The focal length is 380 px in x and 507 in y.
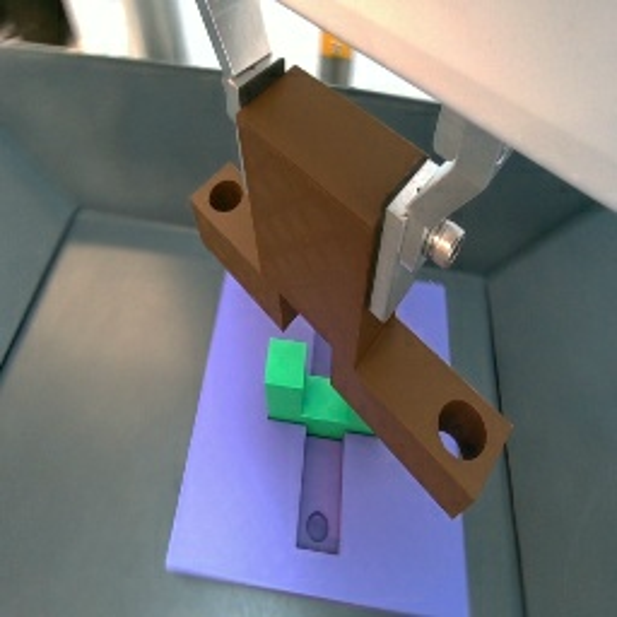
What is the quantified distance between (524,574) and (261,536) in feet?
0.768

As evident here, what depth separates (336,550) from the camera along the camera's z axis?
0.307m

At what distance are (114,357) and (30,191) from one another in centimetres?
19.8

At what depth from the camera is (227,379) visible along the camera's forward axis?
1.136 feet

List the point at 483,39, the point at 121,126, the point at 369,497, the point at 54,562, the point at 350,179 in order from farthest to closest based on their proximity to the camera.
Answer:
the point at 121,126 → the point at 54,562 → the point at 369,497 → the point at 350,179 → the point at 483,39

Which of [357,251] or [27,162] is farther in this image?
[27,162]

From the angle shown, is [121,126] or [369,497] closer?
[369,497]

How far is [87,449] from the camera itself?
14.55 inches

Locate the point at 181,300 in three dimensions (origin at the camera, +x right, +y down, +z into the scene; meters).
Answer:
(-0.141, -0.007, 0.442)

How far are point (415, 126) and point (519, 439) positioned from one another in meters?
0.258

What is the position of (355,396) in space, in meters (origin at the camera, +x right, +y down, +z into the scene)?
(0.025, 0.031, 0.178)

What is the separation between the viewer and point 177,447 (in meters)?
0.374

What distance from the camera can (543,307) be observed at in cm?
39.1

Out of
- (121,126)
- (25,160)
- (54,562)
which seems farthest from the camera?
(25,160)

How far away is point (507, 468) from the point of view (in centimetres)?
37.4

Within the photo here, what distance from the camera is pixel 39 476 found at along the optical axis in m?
0.358

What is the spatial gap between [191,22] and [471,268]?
416 millimetres

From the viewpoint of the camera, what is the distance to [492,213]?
1.362ft

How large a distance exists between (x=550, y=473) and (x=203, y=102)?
431mm

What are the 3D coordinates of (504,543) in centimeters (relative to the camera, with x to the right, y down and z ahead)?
(18.9, 16.5, 34.7)

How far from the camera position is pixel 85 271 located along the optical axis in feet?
1.489

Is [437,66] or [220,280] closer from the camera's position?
[437,66]
